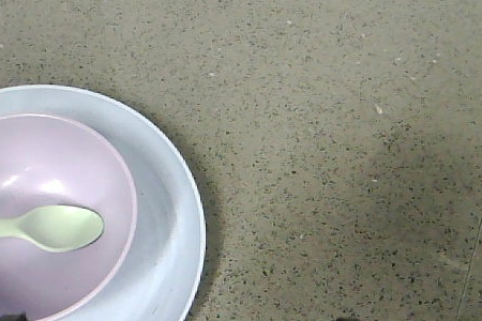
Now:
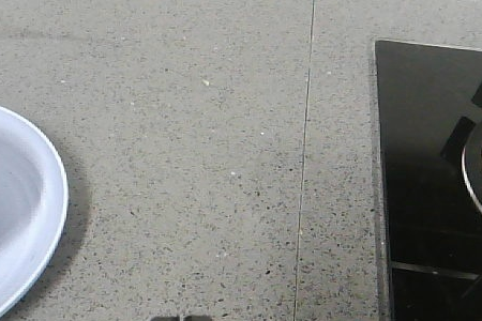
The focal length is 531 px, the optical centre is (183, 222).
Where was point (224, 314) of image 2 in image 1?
out of view
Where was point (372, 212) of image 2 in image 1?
out of view
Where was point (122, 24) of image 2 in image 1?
[292, 1]
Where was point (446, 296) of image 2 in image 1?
out of view
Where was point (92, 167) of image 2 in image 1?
[230, 206]
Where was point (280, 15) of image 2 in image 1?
out of view
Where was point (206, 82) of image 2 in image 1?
[379, 112]
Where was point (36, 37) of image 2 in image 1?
[190, 4]
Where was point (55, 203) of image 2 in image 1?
[189, 264]
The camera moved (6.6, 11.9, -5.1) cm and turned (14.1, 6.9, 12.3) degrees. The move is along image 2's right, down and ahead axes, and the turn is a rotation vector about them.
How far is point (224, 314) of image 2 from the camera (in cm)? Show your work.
Match in image 1: out of view, so can't triangulate
Depth ≈ 33.5 cm
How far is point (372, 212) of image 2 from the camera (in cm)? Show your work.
Match in image 1: out of view, so can't triangulate
Depth ≈ 38.6 cm
